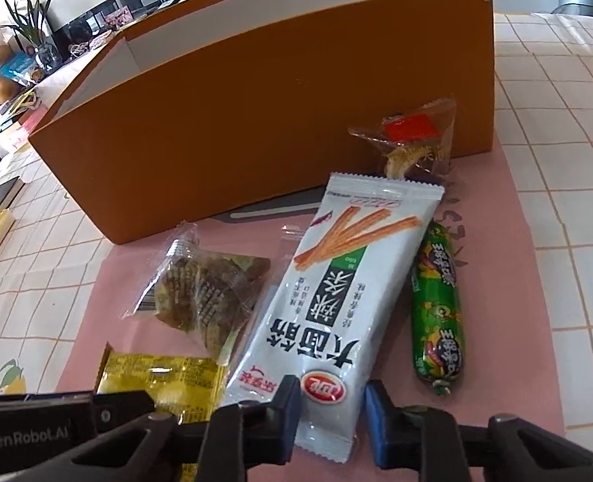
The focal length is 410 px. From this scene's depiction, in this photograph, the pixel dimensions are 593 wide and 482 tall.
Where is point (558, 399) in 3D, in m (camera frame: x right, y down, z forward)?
(0.113, 0.066, 0.141)

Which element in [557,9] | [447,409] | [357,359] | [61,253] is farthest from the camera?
[557,9]

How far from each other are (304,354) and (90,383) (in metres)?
0.163

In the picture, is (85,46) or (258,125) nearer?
(258,125)

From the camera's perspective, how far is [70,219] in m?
0.366

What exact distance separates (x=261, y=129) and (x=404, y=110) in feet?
0.277

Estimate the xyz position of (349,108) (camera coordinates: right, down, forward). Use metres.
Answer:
(0.029, -0.077, 0.227)

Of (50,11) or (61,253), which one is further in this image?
(50,11)

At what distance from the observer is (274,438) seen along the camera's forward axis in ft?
0.290

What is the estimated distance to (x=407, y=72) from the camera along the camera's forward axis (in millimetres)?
210

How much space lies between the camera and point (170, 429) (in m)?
0.082

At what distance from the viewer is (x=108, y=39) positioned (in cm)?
163.8

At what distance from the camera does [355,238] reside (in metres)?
0.168

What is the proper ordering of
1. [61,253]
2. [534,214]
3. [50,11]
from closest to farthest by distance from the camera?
1. [534,214]
2. [61,253]
3. [50,11]

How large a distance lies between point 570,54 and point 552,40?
3.7 cm

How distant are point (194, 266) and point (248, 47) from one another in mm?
117

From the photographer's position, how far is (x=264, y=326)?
16.8cm

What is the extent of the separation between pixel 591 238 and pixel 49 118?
359 millimetres

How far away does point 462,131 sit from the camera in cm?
23.9

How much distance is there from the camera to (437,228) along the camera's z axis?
7.39 inches

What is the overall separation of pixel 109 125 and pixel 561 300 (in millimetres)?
269

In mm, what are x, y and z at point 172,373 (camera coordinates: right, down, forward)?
(-63, 64, 189)
